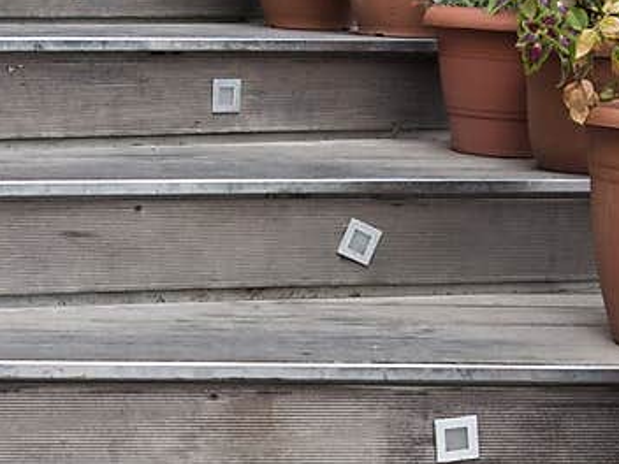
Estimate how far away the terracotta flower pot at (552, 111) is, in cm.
280.3
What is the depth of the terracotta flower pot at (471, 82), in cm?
296.1
